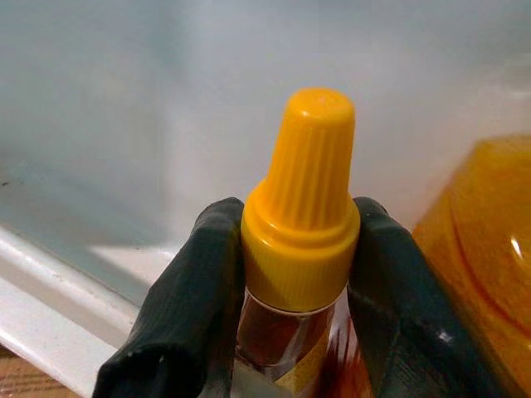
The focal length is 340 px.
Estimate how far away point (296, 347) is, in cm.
8.7
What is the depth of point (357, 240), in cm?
7.7
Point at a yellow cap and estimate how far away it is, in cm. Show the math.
Pixel: (301, 215)
Endpoints: (288, 310), (320, 88)
Span in pixels = √((320 - 288)² + (310 - 88)²) = 224 px
True span ≈ 4.9 cm
Depth = focal length · true span / span in pixels = 340 · 4.9 / 224 = 7.4 cm
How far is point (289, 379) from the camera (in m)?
0.099
